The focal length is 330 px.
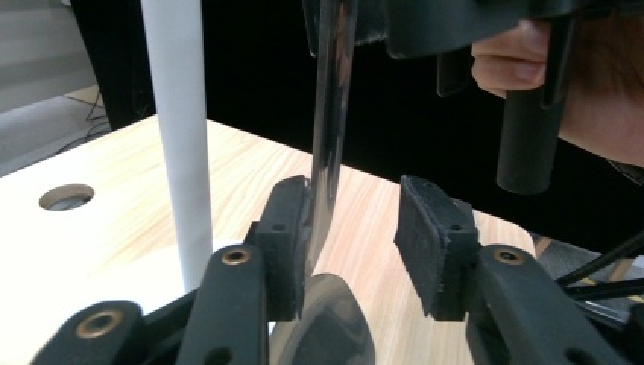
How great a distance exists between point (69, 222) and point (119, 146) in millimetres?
152

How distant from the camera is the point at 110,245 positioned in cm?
31.9

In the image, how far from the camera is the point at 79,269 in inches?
11.49

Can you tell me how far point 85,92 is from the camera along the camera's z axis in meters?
1.75

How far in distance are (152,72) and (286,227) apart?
0.09 meters

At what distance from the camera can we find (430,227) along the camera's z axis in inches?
3.33

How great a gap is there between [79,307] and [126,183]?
0.571 feet

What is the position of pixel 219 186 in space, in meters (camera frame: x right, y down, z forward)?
(-0.130, 0.004, 0.417)

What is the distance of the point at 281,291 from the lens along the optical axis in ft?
0.26

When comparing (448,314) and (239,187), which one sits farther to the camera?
(239,187)

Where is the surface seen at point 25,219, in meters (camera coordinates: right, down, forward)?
(-0.298, 0.037, 0.328)

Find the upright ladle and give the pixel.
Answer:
(327,137)

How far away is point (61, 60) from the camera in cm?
128.9

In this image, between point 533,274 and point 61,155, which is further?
point 61,155

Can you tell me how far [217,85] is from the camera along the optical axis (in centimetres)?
100.1

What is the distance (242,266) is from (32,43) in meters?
1.61

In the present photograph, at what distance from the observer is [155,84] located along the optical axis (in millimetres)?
125

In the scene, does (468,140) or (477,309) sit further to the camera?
(468,140)
